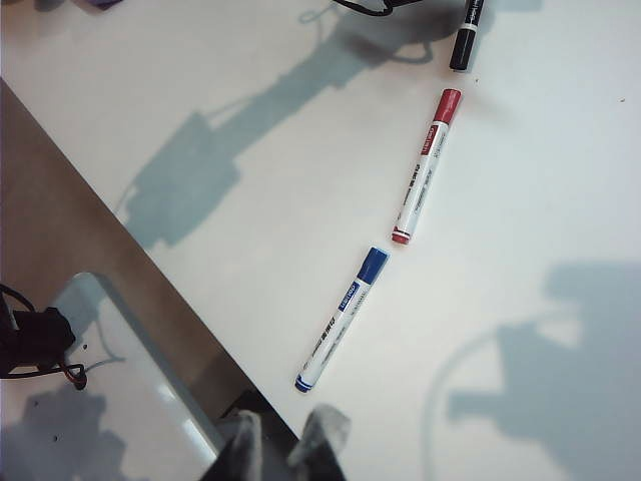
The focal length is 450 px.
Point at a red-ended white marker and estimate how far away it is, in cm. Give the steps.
Position in the image: (424, 170)
Edge pixels: (399, 241), (452, 89)
Span in the image = sqrt((452 - 399)^2 + (241 - 89)^2) = 161 px
Physical span ≈ 14.3 cm
Distance from the camera = focal length * physical span / span in the image = 450 * 14.3 / 161 = 40.0 cm
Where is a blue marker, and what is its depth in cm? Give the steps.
Position in the image: (375, 261)
Edge pixels: (300, 390), (381, 249)
Span in the image = sqrt((381 - 300)^2 + (390 - 249)^2) = 163 px
Physical span ≈ 14.6 cm
Distance from the camera = focal length * physical span / span in the image = 450 * 14.6 / 163 = 40.3 cm
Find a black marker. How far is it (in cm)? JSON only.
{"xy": [466, 35], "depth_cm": 40.1}
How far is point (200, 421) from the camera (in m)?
0.465
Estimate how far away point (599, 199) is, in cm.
36.4
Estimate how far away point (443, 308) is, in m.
0.390
